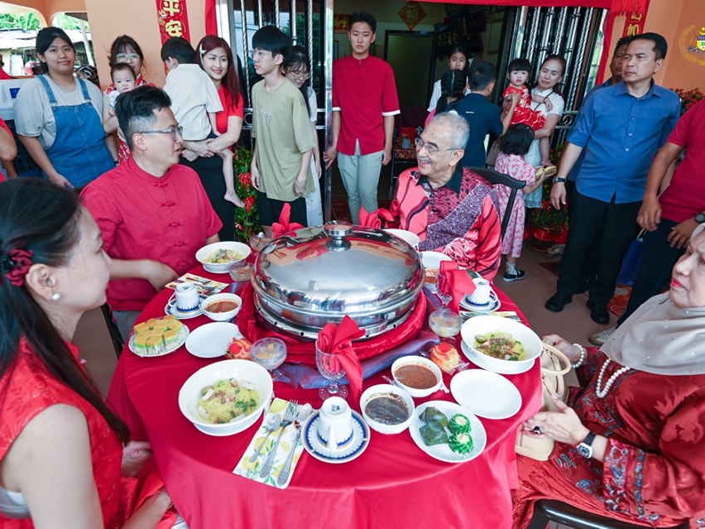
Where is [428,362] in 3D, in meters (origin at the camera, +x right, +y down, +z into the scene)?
(0.25, 0.32, 1.40)

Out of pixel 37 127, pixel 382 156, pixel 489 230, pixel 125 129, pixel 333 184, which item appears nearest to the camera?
pixel 125 129

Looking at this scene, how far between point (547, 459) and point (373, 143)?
3.49 m

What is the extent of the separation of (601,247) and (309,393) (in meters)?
3.06

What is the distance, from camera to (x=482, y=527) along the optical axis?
1.17 meters

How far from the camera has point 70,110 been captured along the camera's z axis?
3.16m

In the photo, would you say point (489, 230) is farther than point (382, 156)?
No

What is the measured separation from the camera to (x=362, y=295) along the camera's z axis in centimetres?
135

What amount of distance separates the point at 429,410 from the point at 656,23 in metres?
6.62

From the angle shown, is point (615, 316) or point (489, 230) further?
point (615, 316)

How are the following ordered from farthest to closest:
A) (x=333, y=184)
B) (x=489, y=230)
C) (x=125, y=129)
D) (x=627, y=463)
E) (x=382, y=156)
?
(x=333, y=184) > (x=382, y=156) > (x=489, y=230) > (x=125, y=129) > (x=627, y=463)

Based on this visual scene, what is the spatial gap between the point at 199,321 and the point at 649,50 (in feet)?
10.7

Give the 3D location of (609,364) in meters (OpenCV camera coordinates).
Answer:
(0.99, 0.39, 1.66)

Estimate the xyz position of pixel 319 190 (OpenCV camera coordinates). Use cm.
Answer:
(-35, -78, 444)

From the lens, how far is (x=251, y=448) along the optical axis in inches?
43.0

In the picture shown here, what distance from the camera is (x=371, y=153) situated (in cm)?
439

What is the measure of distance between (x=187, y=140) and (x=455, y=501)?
348 cm

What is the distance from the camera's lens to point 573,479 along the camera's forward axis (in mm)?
1428

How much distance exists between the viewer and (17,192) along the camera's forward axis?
950 mm

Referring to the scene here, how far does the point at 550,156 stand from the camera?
4.98 metres

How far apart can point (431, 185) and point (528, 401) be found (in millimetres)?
1446

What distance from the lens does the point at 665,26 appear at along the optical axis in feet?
18.2
